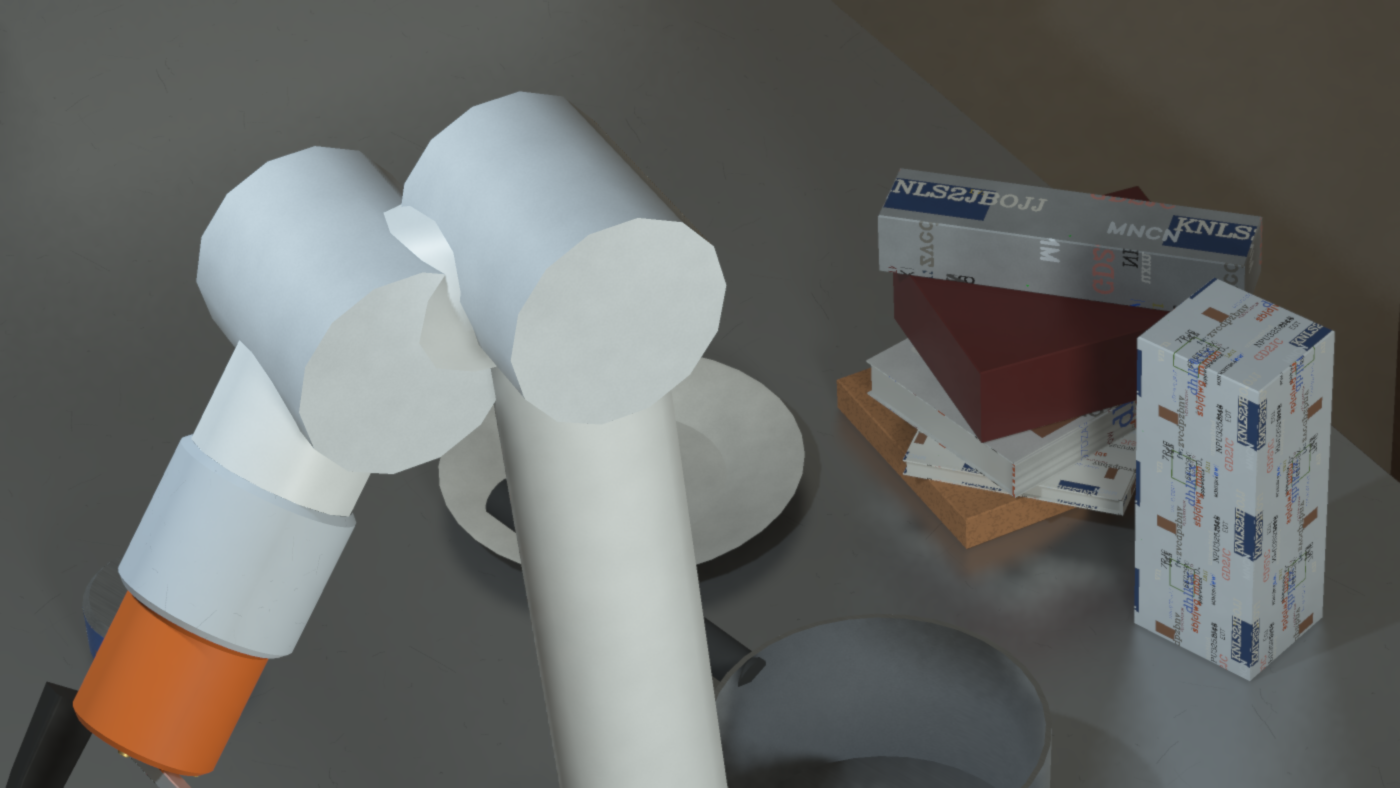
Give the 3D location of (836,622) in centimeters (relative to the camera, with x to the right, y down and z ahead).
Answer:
(6.8, 11.4, 233.0)

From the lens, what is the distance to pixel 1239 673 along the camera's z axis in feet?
7.952

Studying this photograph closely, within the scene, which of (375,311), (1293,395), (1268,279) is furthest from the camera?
(1268,279)

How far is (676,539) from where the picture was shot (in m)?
1.778

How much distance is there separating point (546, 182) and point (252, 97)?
1.245 metres

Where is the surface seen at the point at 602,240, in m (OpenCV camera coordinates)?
(-0.035, -0.054, 1.653)

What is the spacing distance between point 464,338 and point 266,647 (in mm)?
142

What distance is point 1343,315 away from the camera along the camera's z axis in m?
4.208

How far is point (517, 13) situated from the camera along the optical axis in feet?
9.698

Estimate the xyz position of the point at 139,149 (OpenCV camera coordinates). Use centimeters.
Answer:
(-34.3, -15.0, 285.7)

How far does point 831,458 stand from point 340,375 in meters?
0.915

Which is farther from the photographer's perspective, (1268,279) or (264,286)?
(1268,279)

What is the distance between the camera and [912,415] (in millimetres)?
2553

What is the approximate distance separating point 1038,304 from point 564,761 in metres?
0.733

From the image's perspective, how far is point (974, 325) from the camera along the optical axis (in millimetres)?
2504

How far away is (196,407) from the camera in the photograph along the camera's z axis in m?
2.650

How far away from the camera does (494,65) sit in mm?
2910

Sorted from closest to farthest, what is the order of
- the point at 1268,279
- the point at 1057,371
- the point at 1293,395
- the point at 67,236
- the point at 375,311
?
1. the point at 375,311
2. the point at 1293,395
3. the point at 1057,371
4. the point at 67,236
5. the point at 1268,279

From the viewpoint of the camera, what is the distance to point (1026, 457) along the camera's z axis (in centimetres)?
249.1

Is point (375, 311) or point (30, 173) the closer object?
point (375, 311)

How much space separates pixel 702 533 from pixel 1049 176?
192.6 cm

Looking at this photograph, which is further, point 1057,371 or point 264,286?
point 1057,371

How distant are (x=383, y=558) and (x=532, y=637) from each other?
10.9cm
